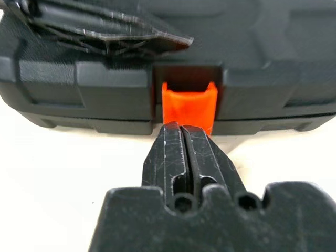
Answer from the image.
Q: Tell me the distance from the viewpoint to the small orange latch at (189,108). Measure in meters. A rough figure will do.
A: 0.10 meters, roughly.
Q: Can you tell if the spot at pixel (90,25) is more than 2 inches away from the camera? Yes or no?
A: yes
